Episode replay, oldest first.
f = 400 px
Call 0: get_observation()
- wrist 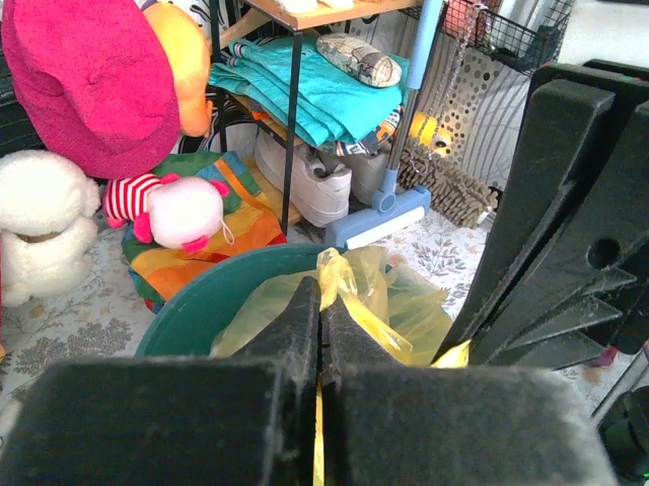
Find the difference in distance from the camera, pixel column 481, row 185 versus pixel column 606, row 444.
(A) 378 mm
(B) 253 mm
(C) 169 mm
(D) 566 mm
(B) 253 mm
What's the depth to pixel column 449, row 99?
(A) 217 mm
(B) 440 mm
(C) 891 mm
(C) 891 mm
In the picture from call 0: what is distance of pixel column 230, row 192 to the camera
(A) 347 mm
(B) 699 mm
(B) 699 mm
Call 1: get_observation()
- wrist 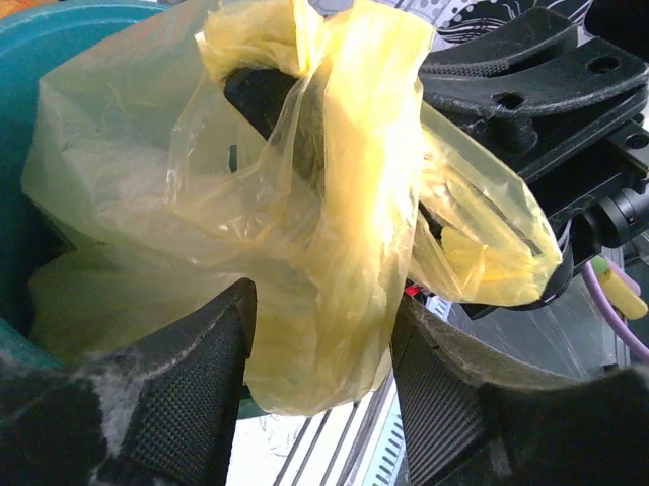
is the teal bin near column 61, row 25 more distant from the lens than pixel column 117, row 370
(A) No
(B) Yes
(B) Yes
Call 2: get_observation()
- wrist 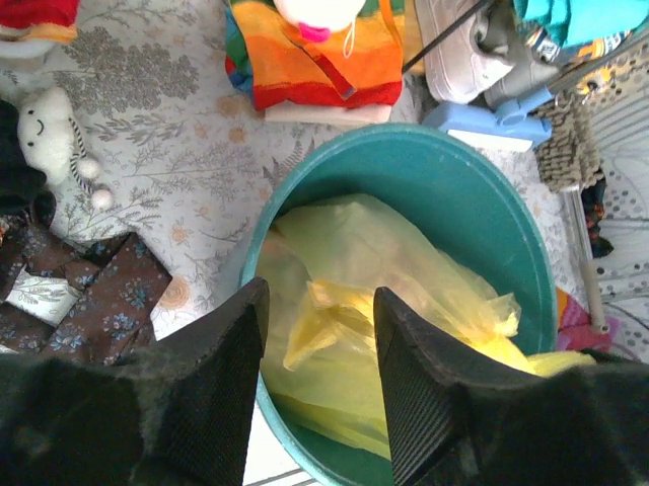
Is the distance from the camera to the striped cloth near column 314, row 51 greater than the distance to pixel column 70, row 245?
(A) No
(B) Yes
(B) Yes
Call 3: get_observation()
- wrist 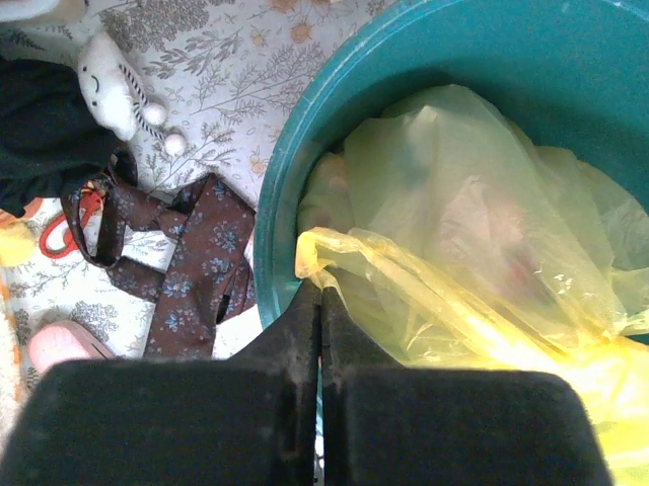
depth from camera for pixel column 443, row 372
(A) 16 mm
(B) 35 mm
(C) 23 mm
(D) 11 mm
(B) 35 mm
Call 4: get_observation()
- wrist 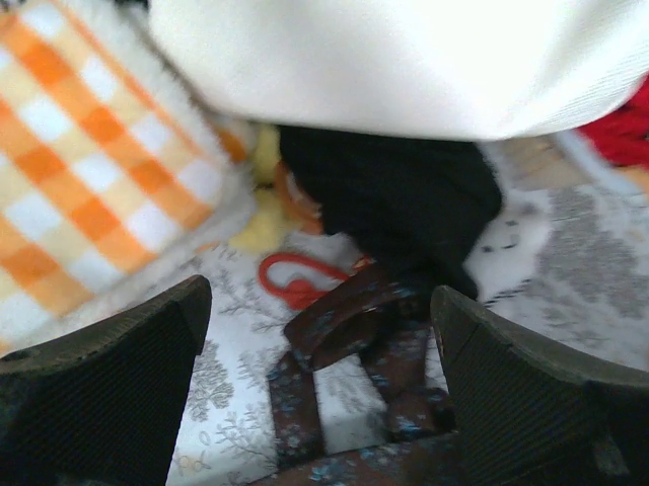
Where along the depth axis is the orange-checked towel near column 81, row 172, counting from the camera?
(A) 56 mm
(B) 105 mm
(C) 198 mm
(C) 198 mm
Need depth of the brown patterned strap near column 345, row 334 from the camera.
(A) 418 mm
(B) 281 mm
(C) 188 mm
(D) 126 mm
(B) 281 mm
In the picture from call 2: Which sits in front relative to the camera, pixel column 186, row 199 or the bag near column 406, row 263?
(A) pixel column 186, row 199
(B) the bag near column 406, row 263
(B) the bag near column 406, row 263
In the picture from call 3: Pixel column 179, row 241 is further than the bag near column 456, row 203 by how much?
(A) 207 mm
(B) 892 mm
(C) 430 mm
(A) 207 mm
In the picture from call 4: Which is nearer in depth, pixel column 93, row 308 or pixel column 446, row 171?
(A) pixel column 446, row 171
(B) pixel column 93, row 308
(B) pixel column 93, row 308
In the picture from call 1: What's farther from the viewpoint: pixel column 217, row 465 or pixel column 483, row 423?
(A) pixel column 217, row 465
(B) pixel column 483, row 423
(A) pixel column 217, row 465
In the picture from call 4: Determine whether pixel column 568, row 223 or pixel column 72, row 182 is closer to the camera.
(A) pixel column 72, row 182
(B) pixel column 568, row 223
(A) pixel column 72, row 182
